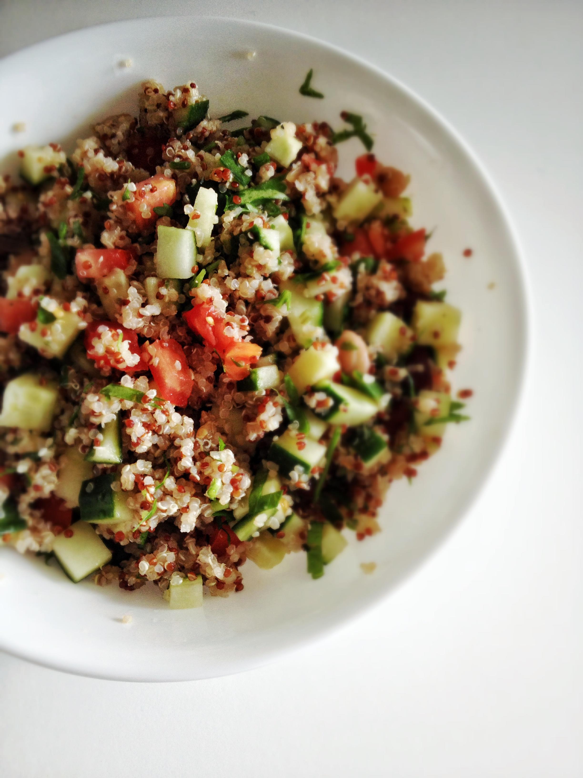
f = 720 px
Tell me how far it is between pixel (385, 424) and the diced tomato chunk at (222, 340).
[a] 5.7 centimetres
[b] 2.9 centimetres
a
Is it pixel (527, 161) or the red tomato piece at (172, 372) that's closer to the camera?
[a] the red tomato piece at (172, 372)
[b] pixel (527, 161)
a
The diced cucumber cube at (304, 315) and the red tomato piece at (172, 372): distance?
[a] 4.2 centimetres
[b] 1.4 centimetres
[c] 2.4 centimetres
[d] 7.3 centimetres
a
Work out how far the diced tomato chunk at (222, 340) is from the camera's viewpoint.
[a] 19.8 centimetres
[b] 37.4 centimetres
a
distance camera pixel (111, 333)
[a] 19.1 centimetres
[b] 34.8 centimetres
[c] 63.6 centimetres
a
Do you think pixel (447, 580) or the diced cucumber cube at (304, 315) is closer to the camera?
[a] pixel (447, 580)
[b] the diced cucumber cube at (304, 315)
b
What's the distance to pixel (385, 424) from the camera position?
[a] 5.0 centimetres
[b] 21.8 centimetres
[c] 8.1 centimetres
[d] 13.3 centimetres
b
